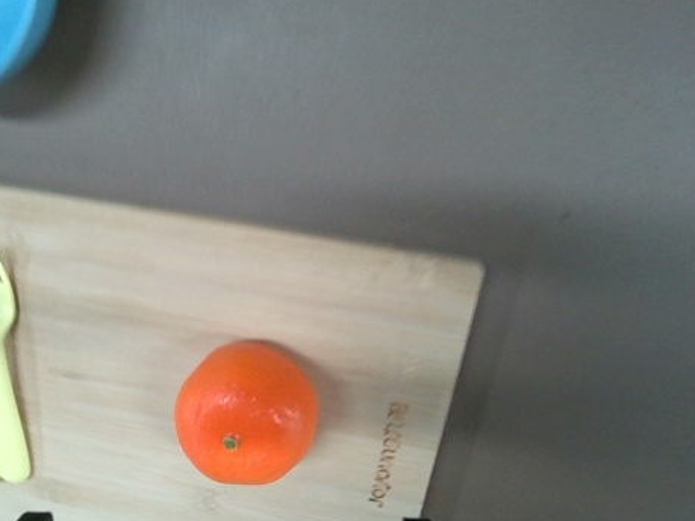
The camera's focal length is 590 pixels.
How wide do my fingers need to spread to hold the orange at <244, 412> (centimetres)? Number only. -> 7.4
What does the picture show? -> An orange citrus fruit sits on a light wooden board on a grey surface, with part of a yellow-green utensil and the edge of a blue object at the left.
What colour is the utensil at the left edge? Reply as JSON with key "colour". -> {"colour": "yellow-green"}
Camera-to-orange at <244, 412> range (centimetres)? Number only. -> 28.8
